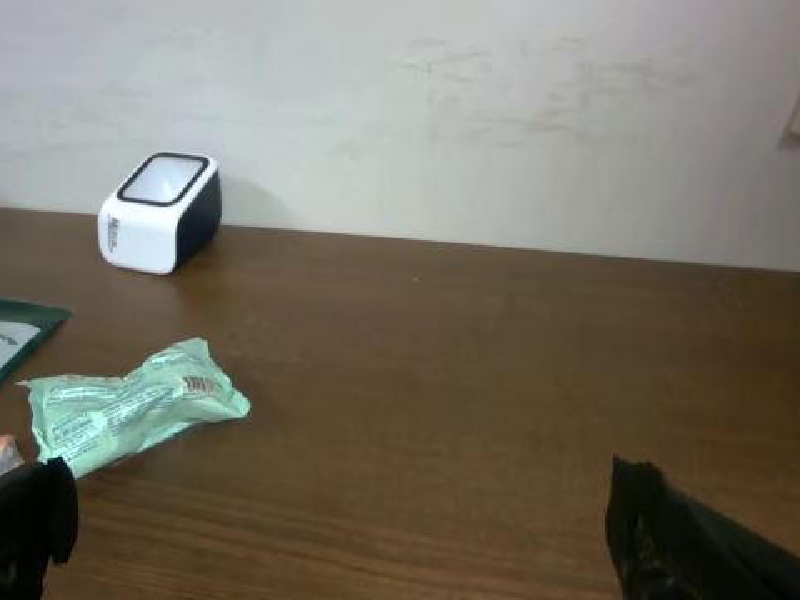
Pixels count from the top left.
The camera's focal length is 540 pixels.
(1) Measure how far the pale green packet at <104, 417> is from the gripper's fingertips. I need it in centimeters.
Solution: 24cm.
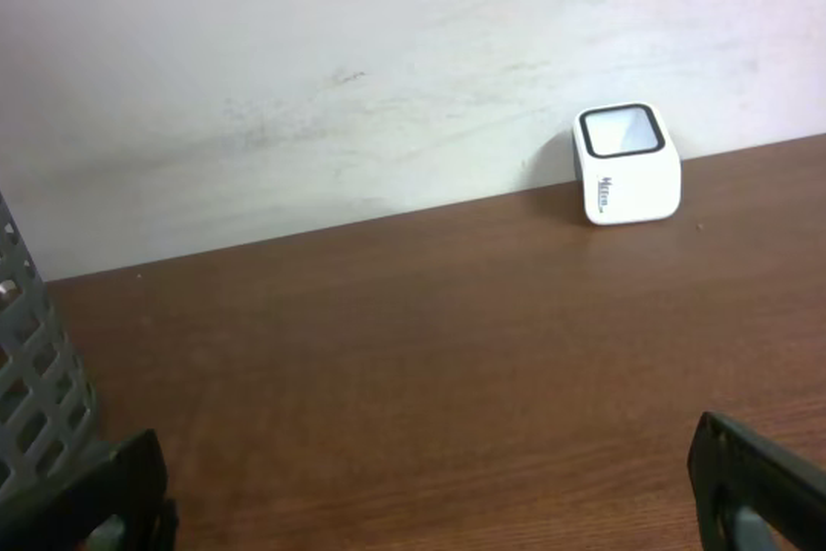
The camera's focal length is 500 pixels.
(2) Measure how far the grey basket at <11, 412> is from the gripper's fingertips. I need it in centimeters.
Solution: 27cm.
